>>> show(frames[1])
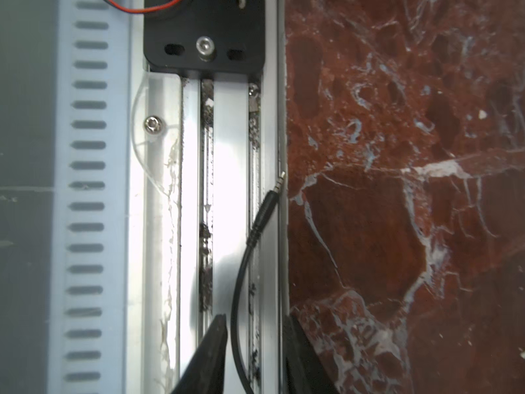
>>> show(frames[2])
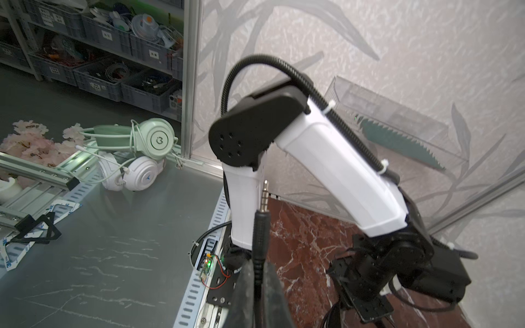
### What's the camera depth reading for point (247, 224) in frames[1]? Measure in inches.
5.5

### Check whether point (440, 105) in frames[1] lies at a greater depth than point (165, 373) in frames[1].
Yes

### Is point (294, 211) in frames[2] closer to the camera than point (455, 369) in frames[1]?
No

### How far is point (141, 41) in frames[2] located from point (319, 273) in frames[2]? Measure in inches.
78.8

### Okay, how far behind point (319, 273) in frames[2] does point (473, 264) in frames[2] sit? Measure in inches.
3.3

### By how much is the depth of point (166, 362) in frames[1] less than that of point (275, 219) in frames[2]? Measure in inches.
19.5

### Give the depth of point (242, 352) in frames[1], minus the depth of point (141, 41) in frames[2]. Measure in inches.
-56.4

